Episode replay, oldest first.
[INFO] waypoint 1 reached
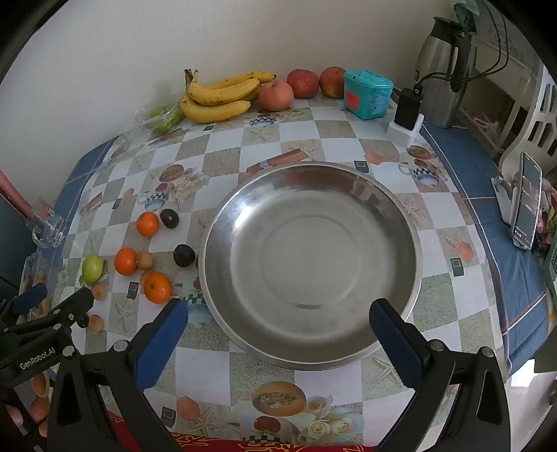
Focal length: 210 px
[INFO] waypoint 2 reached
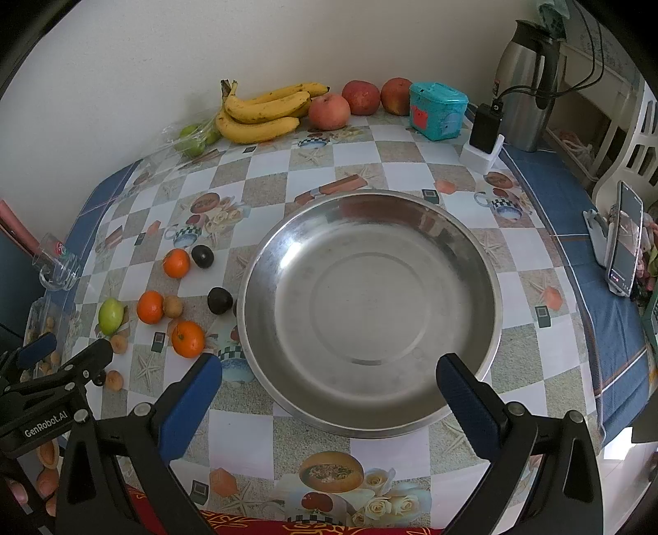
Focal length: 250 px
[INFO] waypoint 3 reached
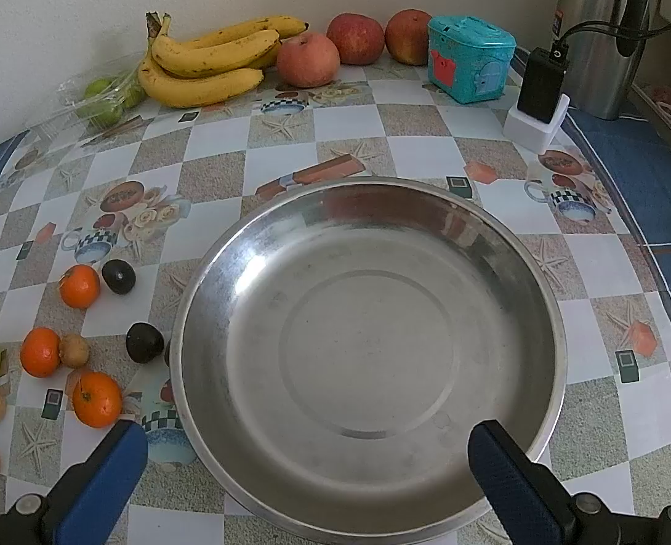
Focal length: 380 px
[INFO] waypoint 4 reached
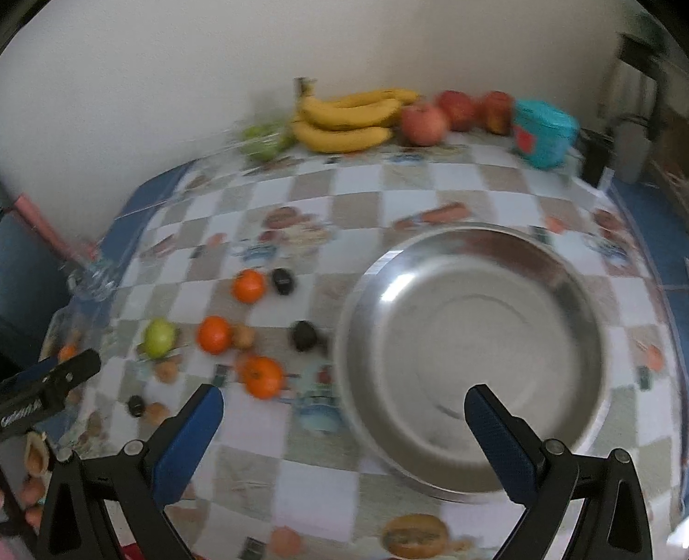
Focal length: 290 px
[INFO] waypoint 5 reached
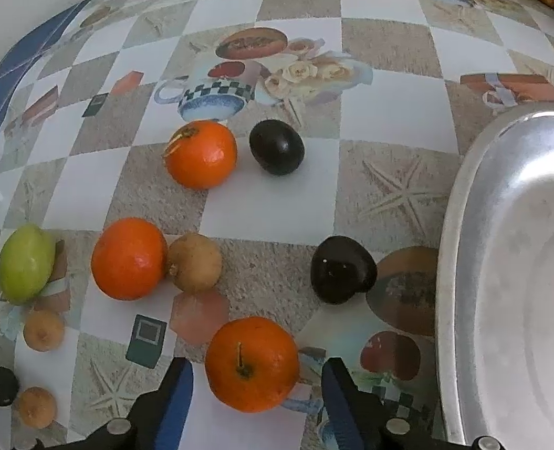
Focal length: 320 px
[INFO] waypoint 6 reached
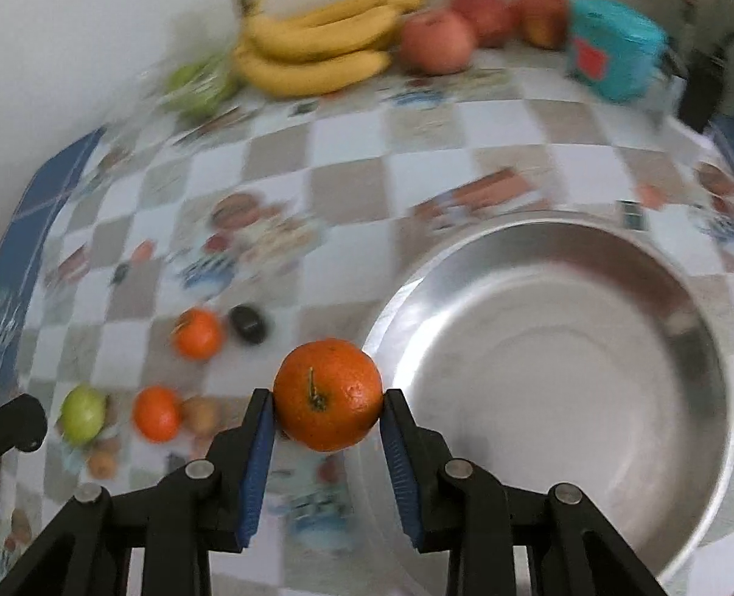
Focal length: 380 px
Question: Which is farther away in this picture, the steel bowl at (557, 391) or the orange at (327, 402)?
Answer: The steel bowl

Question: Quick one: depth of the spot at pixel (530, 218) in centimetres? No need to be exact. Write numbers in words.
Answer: Twenty centimetres

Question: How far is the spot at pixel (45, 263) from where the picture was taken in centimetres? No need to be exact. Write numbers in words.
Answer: Thirty-five centimetres

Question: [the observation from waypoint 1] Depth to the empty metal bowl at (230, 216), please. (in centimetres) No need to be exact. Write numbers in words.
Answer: Twenty-five centimetres

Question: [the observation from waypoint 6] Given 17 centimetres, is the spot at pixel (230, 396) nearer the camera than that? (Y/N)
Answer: N

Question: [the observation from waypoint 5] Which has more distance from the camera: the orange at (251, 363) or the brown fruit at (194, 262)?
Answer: The brown fruit

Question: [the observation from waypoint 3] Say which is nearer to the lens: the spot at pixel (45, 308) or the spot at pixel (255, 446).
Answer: The spot at pixel (255, 446)

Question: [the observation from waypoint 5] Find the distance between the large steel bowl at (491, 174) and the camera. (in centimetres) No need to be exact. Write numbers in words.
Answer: Twelve centimetres

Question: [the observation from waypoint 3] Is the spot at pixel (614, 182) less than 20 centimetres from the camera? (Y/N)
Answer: N

